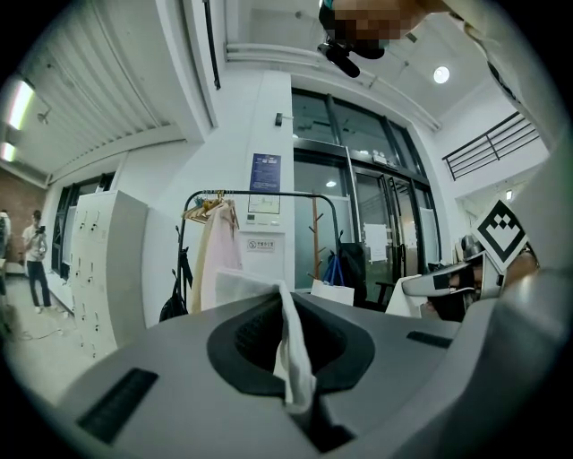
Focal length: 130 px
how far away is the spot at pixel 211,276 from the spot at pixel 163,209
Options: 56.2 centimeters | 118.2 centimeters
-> 118.2 centimeters
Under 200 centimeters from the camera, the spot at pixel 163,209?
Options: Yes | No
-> Yes
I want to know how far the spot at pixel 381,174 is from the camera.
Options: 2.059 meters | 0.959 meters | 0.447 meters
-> 2.059 meters
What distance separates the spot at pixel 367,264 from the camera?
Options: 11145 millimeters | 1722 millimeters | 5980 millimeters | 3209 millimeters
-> 1722 millimeters
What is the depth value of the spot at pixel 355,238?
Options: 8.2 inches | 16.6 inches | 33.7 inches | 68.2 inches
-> 68.2 inches
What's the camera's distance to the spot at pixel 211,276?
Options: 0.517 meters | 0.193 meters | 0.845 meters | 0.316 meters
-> 0.517 meters
